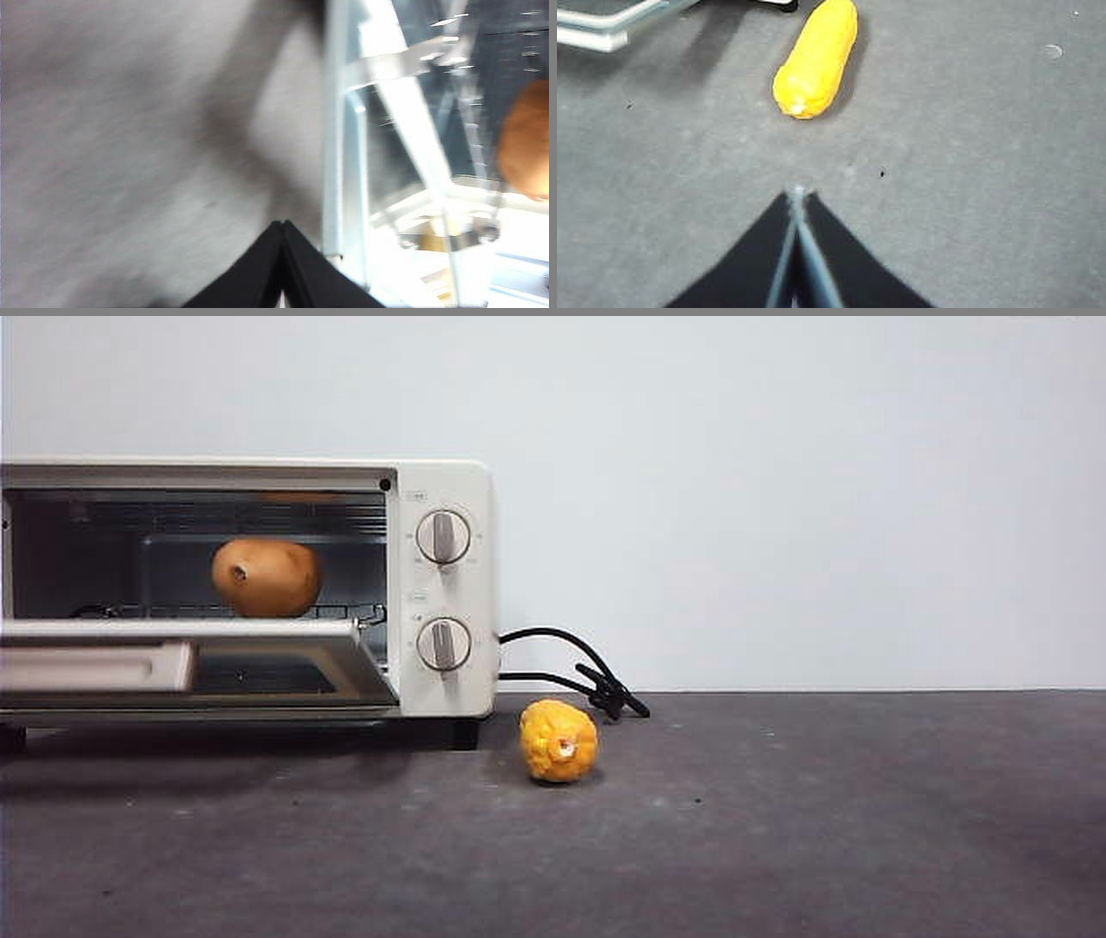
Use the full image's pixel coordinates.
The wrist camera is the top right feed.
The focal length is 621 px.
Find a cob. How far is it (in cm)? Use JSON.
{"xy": [817, 58], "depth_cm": 46.5}
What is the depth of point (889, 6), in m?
0.556
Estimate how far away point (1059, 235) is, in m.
0.380
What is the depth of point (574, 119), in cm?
50.2
